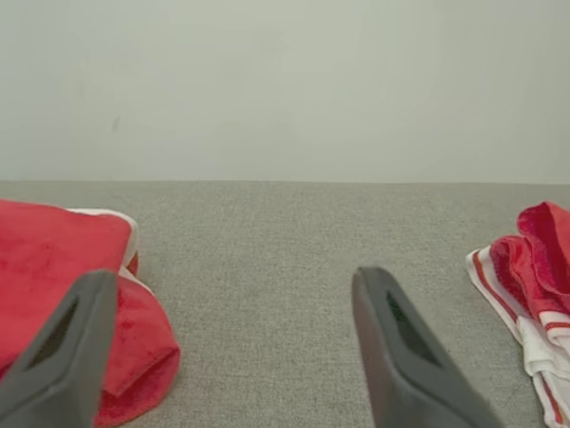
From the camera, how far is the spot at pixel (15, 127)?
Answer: Approximately 651 millimetres
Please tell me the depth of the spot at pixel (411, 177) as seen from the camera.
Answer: Approximately 681 millimetres
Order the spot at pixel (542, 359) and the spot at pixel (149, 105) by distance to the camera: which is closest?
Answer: The spot at pixel (542, 359)
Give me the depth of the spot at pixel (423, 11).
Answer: Approximately 603 millimetres
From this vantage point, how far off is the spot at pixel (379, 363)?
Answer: Approximately 88 millimetres
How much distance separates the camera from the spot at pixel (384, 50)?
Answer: Approximately 620 millimetres
